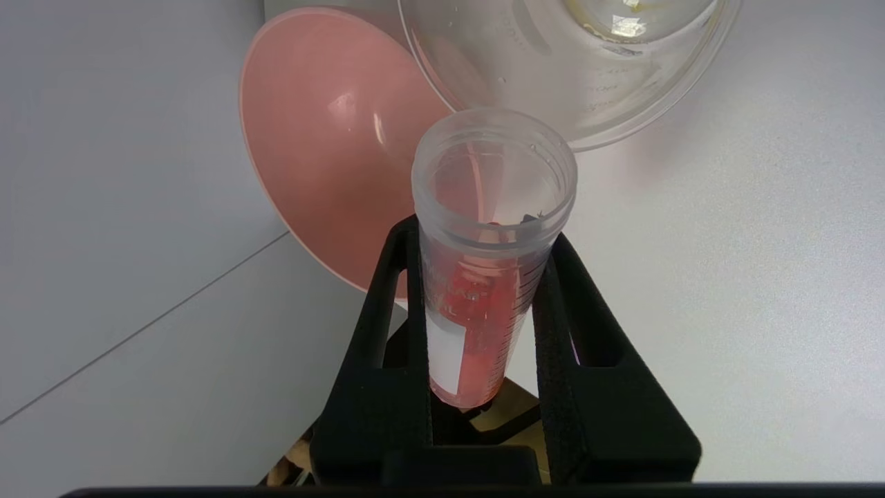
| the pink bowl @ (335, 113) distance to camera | 11 inches |
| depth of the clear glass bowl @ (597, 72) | 8 inches |
